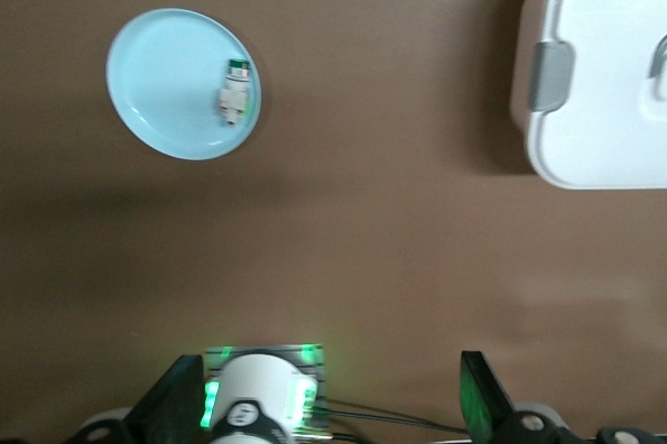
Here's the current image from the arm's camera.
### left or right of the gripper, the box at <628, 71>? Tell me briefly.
Hmm, right.

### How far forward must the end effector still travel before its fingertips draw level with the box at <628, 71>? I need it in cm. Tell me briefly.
Close to 26 centimetres.

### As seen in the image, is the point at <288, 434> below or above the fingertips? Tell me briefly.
In the image, the point at <288, 434> is below the fingertips.

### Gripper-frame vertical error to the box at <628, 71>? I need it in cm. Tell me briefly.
16 centimetres up.

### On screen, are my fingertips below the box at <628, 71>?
Yes.

